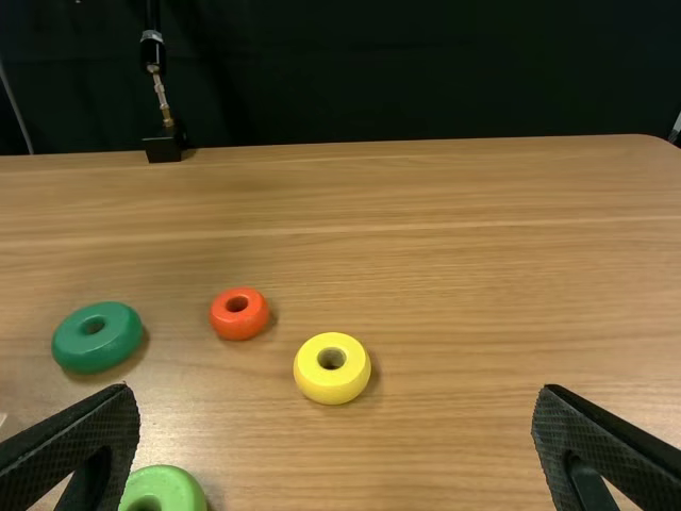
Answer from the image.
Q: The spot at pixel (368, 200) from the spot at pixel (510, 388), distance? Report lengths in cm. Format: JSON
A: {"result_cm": 25.9}
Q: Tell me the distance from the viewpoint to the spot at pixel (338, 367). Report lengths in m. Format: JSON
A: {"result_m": 0.253}
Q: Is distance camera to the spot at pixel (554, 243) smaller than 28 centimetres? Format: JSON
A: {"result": false}
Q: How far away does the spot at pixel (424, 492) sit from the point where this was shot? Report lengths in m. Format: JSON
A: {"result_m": 0.213}
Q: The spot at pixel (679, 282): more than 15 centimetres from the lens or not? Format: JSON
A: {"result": true}
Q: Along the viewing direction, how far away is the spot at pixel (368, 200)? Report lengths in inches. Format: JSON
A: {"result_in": 18.2}
